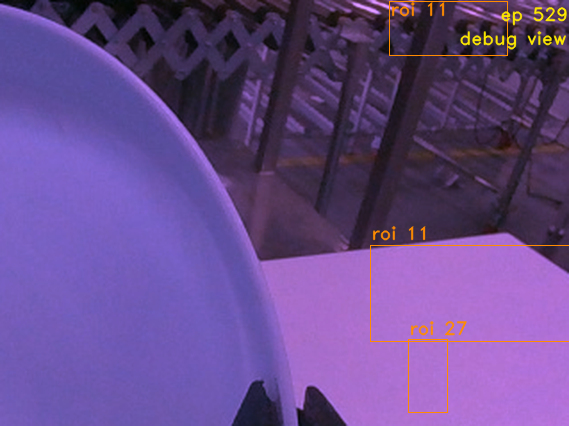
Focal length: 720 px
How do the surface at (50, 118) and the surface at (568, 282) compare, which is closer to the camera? The surface at (50, 118).
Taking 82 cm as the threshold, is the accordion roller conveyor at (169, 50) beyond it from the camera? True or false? True.
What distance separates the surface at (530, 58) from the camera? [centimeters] Around 244.4 cm.
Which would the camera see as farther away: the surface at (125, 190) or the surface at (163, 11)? The surface at (163, 11).
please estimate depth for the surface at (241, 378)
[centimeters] Around 9.8 cm.
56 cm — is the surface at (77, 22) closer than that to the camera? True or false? False.
